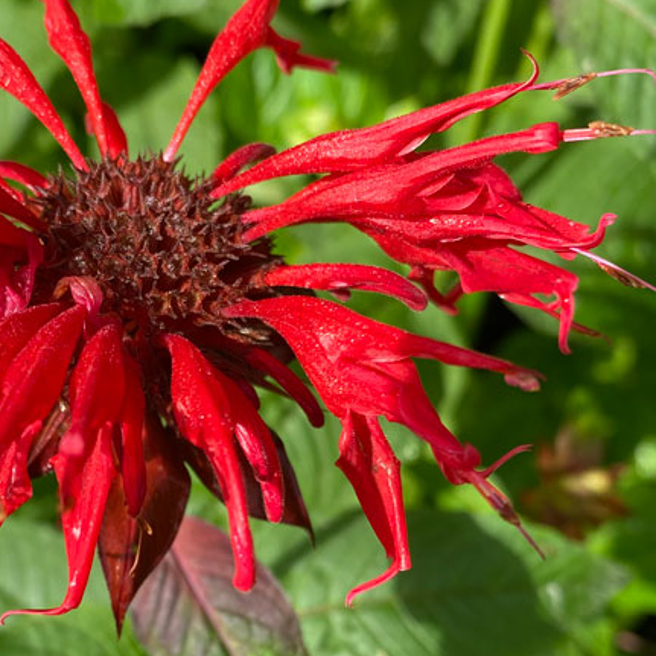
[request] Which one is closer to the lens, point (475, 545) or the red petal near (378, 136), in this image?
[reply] the red petal near (378, 136)
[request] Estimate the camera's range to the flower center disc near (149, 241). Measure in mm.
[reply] 110 mm
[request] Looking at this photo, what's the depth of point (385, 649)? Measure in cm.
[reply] 12.6 cm
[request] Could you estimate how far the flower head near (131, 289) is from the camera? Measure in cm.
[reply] 10.9 cm
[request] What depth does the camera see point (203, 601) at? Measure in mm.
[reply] 112 mm
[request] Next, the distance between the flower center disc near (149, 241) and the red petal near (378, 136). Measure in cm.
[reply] 1.8 cm
